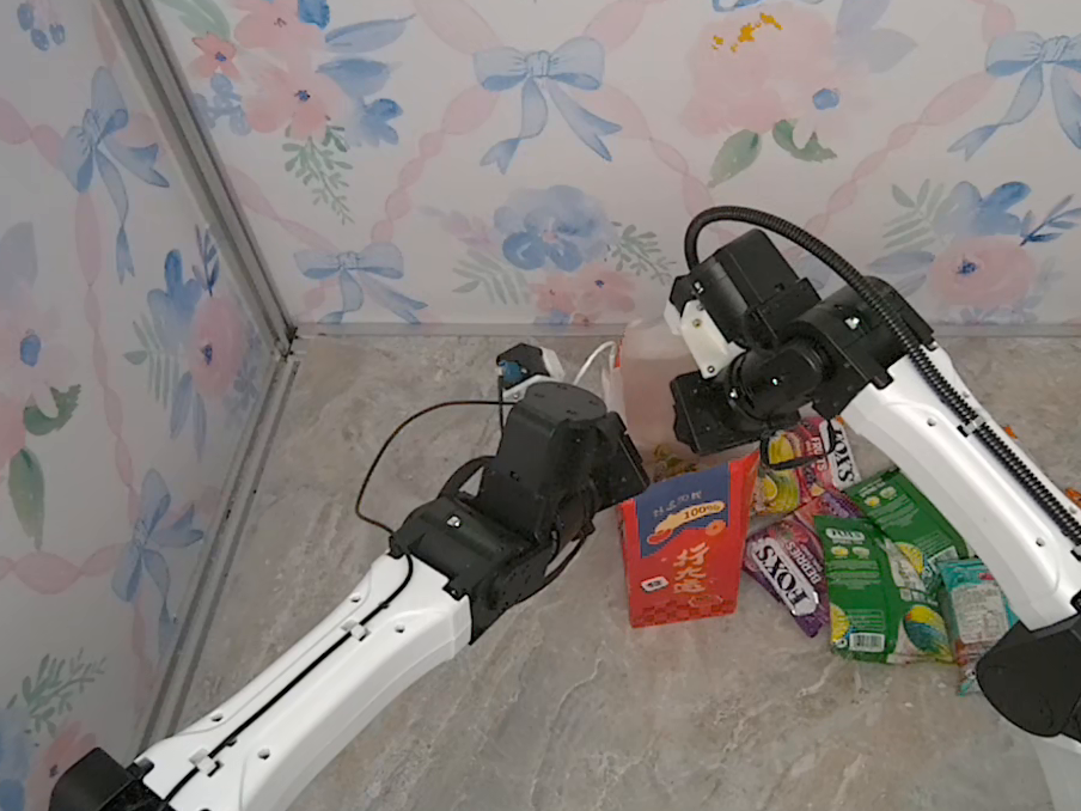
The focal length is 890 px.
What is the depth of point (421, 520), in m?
0.564
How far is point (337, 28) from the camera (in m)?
0.943
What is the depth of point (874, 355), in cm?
55.0
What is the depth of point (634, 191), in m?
1.106
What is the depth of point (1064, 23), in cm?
94.5
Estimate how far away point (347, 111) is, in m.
1.014
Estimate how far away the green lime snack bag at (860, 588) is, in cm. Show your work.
Actual size ≈ 16.3 cm
Edge pixels: (852, 515), (867, 662)
Size in the image = √((867 - 852)² + (662 - 515)²) = 148 px
Distance from the camera = focal length × actual size / size in the image = 890 × 16.3 / 148 = 98.0 cm
